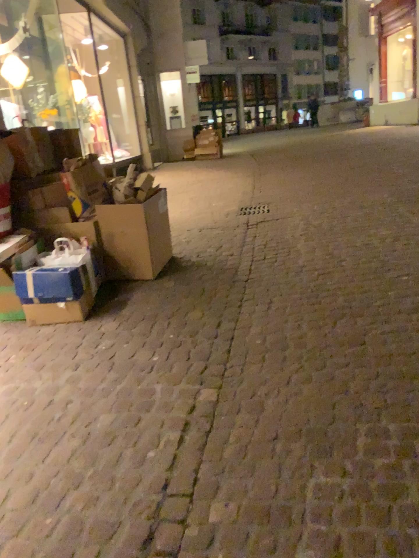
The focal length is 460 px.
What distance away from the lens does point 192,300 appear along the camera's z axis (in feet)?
10.5

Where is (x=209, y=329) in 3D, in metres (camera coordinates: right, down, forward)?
(0.01, 0.34, 2.81)

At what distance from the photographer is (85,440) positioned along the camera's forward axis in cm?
200

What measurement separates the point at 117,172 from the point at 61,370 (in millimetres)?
2090

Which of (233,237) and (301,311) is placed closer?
(301,311)

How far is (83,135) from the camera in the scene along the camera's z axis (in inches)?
166

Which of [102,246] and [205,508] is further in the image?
[102,246]

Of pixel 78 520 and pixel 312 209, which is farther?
pixel 312 209

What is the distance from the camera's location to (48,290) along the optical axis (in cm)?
304

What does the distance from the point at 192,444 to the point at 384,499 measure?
0.76m

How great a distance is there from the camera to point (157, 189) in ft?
12.5

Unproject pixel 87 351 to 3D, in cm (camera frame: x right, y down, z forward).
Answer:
(-72, 46, 272)

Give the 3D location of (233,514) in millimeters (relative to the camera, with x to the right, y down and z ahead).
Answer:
(84, 817, 1555)

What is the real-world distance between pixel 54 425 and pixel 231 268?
197 centimetres

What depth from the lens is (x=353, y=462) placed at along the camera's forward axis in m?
1.66

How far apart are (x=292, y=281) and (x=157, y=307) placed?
3.18 feet

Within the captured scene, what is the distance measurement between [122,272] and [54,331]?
2.77 ft

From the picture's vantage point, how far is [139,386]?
2.34 meters

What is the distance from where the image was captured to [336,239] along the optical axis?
12.8 feet

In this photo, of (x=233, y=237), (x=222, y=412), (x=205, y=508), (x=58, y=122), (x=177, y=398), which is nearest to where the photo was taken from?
(x=205, y=508)

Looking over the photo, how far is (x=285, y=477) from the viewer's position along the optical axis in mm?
1656

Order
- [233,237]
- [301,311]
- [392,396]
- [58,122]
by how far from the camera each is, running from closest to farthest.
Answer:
[392,396], [301,311], [58,122], [233,237]

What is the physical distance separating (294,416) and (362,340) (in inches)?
26.4
